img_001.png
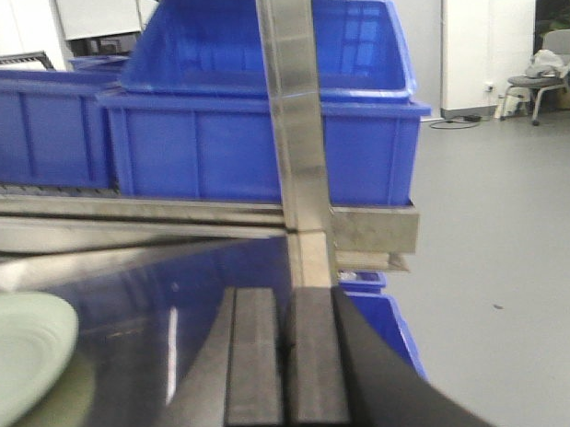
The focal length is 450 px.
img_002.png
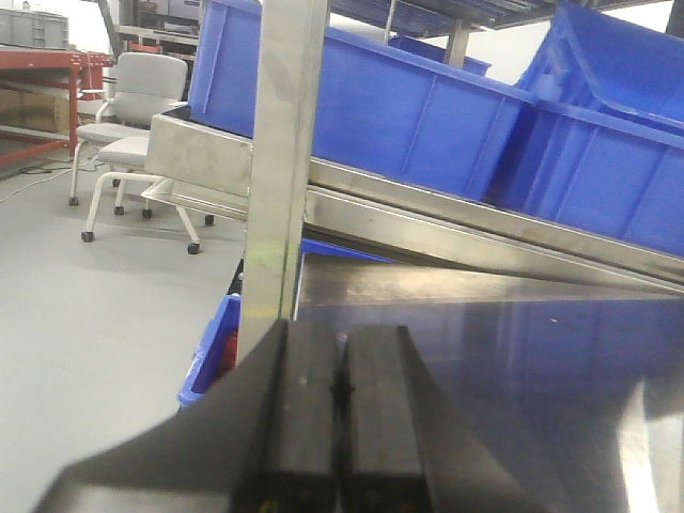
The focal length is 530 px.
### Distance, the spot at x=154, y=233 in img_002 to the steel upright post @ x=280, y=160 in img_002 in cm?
307.0

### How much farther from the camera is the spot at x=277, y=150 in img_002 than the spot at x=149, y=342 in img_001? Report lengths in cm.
20.3

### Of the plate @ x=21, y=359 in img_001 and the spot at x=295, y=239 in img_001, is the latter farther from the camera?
yep

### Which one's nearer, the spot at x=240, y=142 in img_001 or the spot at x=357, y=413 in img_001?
spot at x=357, y=413 in img_001

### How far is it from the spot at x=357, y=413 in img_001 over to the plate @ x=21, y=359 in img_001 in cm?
43.8

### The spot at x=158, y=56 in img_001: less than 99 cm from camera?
yep

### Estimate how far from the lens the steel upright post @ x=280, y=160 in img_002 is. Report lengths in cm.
65.3

